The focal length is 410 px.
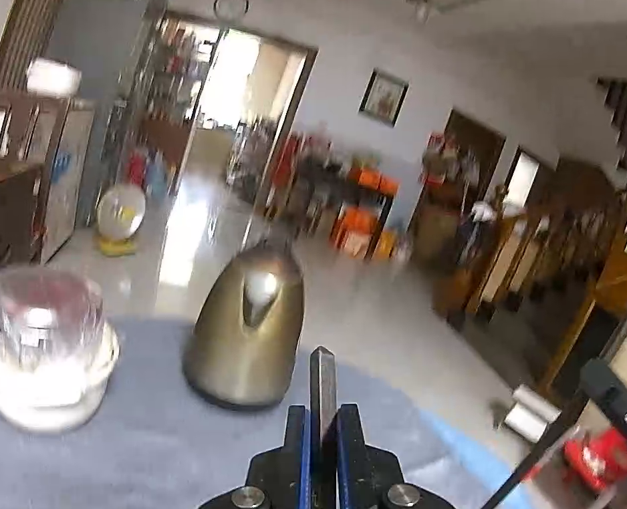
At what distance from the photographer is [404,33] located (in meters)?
4.234

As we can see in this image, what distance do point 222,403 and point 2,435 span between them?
296 millimetres

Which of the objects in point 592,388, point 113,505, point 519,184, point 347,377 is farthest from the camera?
point 519,184

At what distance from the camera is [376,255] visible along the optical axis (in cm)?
452.6

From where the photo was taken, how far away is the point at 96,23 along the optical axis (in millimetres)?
2110

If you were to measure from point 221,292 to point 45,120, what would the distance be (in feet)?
4.080

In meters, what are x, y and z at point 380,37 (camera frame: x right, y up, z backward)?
(0.749, 2.520, -4.212)

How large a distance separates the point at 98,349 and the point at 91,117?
2.247 m

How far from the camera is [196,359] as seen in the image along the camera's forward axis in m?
0.521

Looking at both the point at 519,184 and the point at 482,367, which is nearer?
the point at 482,367

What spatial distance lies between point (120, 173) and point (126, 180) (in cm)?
27.0

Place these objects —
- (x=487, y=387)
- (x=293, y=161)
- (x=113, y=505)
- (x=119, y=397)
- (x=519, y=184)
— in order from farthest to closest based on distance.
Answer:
(x=519, y=184) > (x=293, y=161) > (x=487, y=387) > (x=119, y=397) > (x=113, y=505)

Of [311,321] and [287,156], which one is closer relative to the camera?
[311,321]

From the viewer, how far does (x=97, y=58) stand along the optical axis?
218.9 cm

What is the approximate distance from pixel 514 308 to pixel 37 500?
3.405 meters

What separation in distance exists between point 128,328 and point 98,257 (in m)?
1.867

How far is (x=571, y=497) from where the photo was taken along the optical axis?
1.297 metres

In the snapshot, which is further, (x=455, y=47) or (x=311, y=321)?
(x=455, y=47)

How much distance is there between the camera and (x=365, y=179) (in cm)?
403.0

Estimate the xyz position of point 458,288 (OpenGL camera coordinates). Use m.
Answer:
(1.176, -0.259, -3.200)

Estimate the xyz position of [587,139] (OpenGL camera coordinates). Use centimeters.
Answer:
(358.3, 165.9, -444.4)

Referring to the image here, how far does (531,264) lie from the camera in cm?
311.5

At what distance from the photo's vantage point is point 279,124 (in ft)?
14.364
